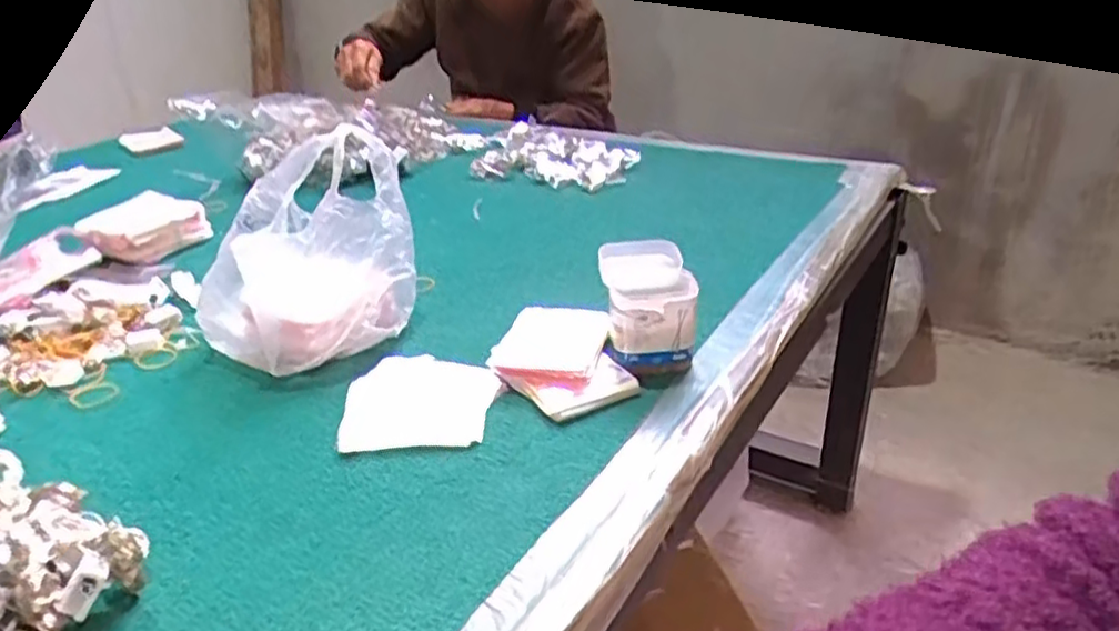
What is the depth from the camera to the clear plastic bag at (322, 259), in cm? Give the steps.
Edges: (311, 137), (311, 370)
True span across the view ≈ 19.1 cm
Span in pixels = 370 - 137 = 233 px
Focal length ≈ 770 px
Distance from the camera = focal length × true span / span in pixels = 770 × 19.1 / 233 = 63.1 cm
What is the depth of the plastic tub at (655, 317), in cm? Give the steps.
Edges: (648, 239), (648, 377)
True span across the view ≈ 11.1 cm
Span in pixels = 377 - 239 = 138 px
Distance from the camera = focal length × true span / span in pixels = 770 × 11.1 / 138 = 61.9 cm
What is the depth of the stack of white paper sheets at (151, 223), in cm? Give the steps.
Edges: (97, 249), (202, 204)
True span across the view ≈ 12.5 cm
Span in pixels = √((202 - 97)² + (249 - 204)²) = 114 px
Distance from the camera = focal length × true span / span in pixels = 770 × 12.5 / 114 = 84.4 cm
